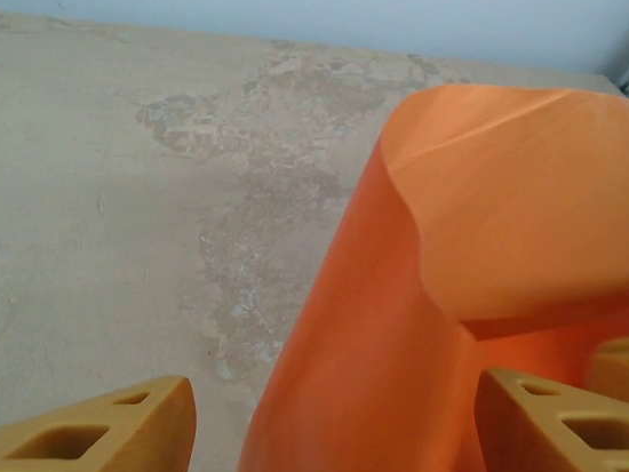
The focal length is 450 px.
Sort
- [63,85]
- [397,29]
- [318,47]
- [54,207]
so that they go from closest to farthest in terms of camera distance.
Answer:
[54,207]
[63,85]
[318,47]
[397,29]

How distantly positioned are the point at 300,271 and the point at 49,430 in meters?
0.237

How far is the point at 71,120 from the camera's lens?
0.345m

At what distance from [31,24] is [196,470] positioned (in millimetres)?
414

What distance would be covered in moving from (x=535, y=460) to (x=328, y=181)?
312 millimetres

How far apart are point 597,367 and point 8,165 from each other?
1.154ft

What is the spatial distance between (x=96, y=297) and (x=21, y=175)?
0.369 feet

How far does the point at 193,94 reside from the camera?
1.314 feet

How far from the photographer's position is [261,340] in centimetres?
26.9

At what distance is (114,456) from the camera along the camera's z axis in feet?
0.209

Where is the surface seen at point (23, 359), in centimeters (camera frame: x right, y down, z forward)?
(-15.0, 6.4, 23.3)

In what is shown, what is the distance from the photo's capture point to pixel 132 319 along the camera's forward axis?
259 mm

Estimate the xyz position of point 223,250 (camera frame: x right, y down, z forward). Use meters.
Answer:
(-0.061, 0.010, 0.302)

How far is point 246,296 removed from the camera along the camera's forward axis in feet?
0.934

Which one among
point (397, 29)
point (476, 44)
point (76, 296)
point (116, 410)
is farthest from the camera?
point (476, 44)

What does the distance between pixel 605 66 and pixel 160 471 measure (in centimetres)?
90.3

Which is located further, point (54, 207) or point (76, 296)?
point (54, 207)

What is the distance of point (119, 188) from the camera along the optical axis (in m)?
0.316

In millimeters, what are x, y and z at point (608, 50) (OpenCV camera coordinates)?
(487, -306, 710)

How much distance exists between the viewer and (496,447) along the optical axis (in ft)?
0.274

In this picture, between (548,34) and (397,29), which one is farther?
(548,34)

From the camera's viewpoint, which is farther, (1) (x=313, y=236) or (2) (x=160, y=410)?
(1) (x=313, y=236)

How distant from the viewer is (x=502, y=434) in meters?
0.081
